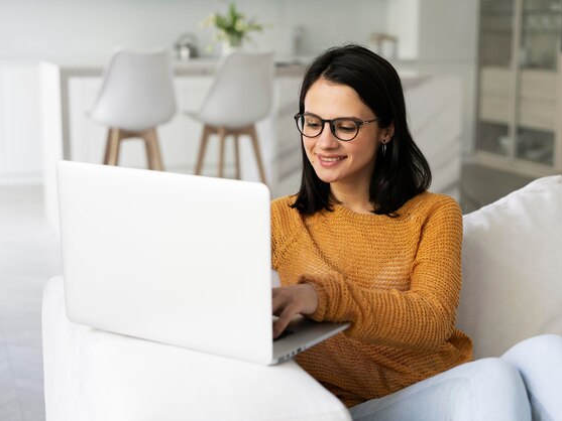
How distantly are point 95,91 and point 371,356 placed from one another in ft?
17.7

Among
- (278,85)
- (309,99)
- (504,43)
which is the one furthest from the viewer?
(504,43)

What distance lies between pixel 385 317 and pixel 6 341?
84.3 inches

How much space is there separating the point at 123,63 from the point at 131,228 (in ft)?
12.4

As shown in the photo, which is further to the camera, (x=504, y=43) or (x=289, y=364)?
(x=504, y=43)

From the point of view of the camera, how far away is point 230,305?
4.17 feet

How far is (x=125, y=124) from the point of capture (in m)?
5.17

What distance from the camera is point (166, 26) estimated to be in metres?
7.40

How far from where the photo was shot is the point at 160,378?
1.28 meters

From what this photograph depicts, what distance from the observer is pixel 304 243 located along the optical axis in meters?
1.78

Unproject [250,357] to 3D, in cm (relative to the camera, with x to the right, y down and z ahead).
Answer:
(-4, 19, 129)

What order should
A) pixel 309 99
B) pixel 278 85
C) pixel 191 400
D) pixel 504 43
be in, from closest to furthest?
pixel 191 400 < pixel 309 99 < pixel 278 85 < pixel 504 43

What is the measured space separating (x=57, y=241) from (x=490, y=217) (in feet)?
10.7

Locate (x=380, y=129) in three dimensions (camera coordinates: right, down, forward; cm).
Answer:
(18, -15, 175)

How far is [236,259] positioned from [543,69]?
6096 millimetres

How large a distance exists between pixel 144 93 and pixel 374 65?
3.57 metres

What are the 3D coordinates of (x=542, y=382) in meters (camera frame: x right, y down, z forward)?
(0.39, 0.26, 1.45)

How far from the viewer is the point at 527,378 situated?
4.86 ft

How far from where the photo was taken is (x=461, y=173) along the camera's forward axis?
23.0 ft

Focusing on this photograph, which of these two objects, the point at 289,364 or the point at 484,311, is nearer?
the point at 289,364

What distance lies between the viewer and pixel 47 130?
5357mm

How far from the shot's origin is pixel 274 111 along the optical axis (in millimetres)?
5594

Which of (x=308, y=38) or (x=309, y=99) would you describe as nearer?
(x=309, y=99)
